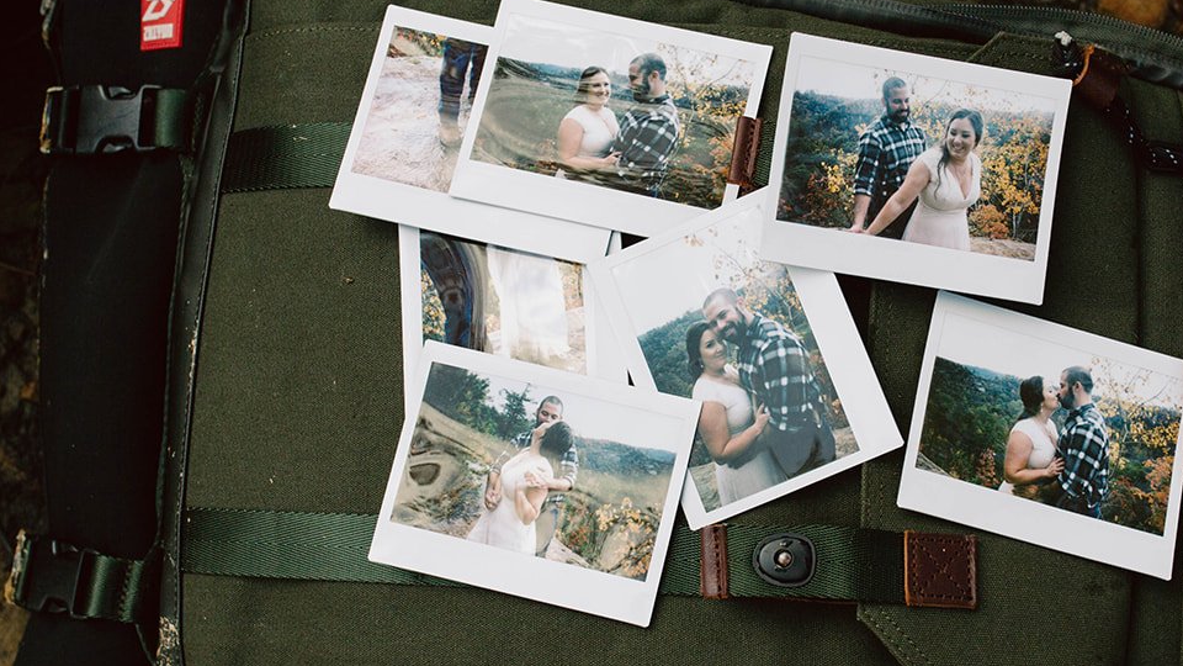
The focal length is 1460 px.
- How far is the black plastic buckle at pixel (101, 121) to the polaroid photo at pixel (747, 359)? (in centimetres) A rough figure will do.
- Roughly 27 centimetres.
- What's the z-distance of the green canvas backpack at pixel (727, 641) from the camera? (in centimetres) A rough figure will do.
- Roughly 53 centimetres.
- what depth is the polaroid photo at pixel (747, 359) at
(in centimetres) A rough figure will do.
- Roughly 54 centimetres.
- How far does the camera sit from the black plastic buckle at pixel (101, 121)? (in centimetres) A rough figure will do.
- Roughly 58 centimetres.
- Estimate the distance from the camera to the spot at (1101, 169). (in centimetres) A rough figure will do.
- Roughly 55 centimetres.
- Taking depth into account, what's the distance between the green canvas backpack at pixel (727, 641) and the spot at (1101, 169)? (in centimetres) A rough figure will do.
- Roughly 22 centimetres.
